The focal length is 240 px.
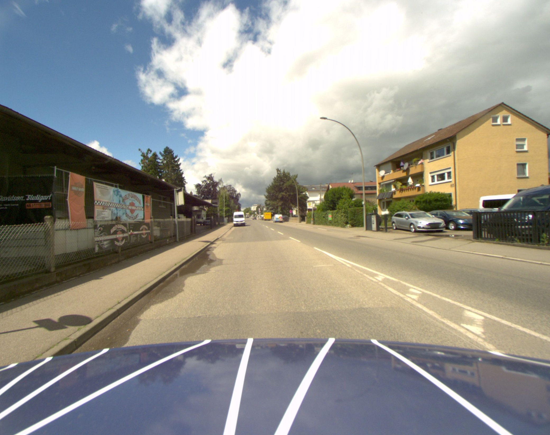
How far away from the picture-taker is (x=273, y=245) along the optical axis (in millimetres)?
13626

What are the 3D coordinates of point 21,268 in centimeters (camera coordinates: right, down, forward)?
(-714, 144, 603)

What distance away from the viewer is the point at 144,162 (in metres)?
60.4

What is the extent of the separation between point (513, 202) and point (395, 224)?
826cm

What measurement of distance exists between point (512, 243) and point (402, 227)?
8888mm

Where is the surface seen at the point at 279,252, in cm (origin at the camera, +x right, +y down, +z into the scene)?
(9, 160, 1109)

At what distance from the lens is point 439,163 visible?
29.6 meters

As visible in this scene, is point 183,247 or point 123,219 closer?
point 123,219

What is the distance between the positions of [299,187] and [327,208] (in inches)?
948

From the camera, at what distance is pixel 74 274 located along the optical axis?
18.3 ft

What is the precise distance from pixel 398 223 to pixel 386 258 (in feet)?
40.1

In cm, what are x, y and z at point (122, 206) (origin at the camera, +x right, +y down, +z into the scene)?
(-676, -48, 996)

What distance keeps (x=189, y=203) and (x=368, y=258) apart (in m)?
40.0

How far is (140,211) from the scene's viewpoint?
11.8 meters

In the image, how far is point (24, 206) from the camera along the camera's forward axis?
600cm

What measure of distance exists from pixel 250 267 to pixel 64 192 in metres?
6.21

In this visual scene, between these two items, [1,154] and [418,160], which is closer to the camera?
[1,154]

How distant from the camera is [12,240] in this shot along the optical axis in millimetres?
5992

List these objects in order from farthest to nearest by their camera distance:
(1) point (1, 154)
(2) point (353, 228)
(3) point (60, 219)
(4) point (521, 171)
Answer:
1. (4) point (521, 171)
2. (2) point (353, 228)
3. (1) point (1, 154)
4. (3) point (60, 219)

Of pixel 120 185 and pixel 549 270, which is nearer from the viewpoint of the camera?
pixel 549 270

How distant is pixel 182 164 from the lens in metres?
68.6

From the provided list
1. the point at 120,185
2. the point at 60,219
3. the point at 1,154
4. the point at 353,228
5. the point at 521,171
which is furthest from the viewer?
the point at 521,171

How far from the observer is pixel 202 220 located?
142 ft
